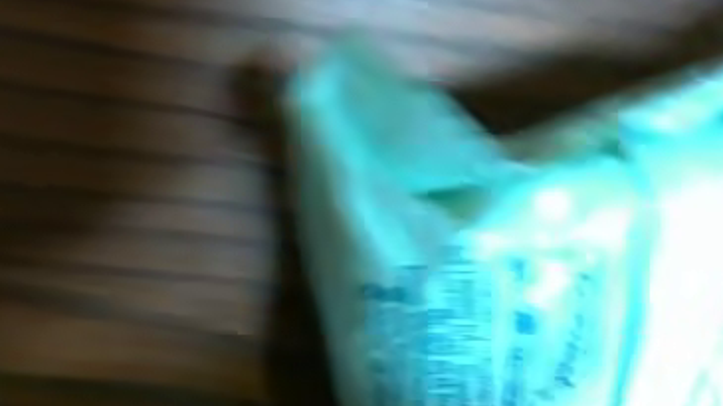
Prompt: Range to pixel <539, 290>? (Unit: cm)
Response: It's about 9.1 centimeters away.

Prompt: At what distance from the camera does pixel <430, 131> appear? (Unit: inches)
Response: Pixel <430, 131> sits about 3.3 inches away.

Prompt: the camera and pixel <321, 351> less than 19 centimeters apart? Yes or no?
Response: Yes

